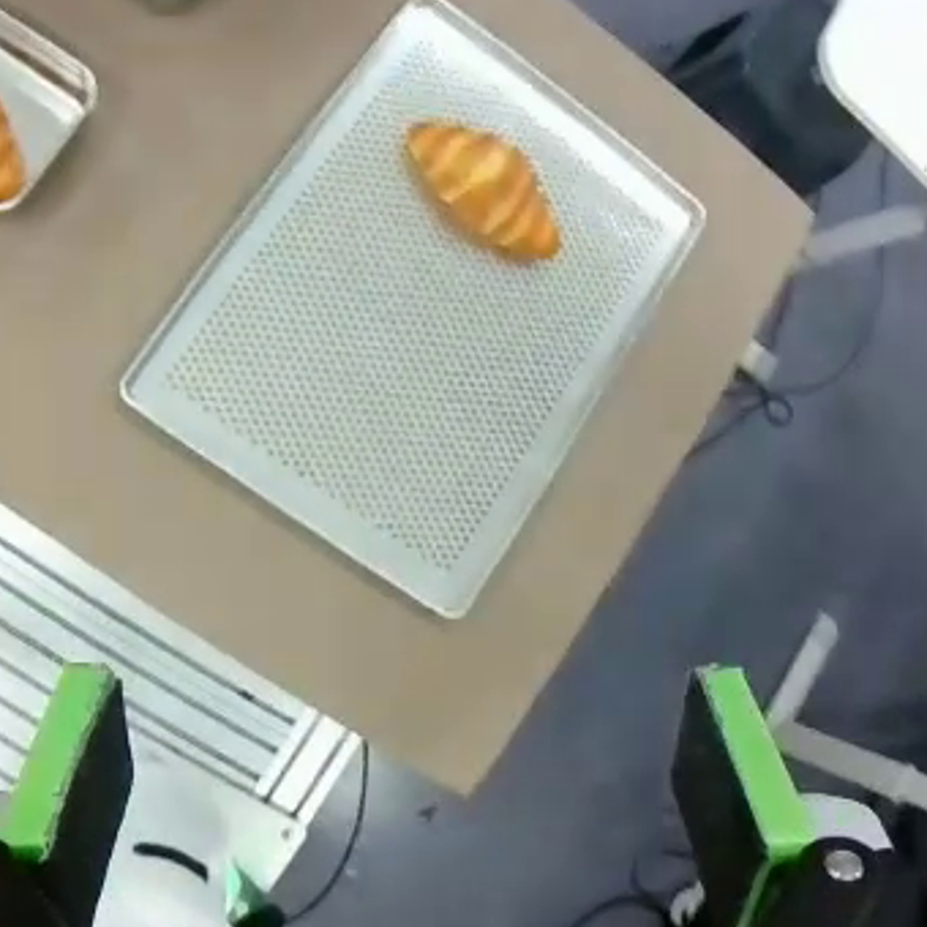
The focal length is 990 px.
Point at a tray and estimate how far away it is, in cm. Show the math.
Pixel: (350, 363)
Endpoints: (262, 187), (588, 416)
Apparent size = sqrt((588 - 262)**2 + (416 - 187)**2) = 398 px
Physical size ~ 30.8 cm
Distance from the camera = focal length * physical size / apparent size = 990 * 30.8 / 398 = 76.6 cm
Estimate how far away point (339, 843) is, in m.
1.574
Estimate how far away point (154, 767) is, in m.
0.793
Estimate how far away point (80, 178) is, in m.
0.690
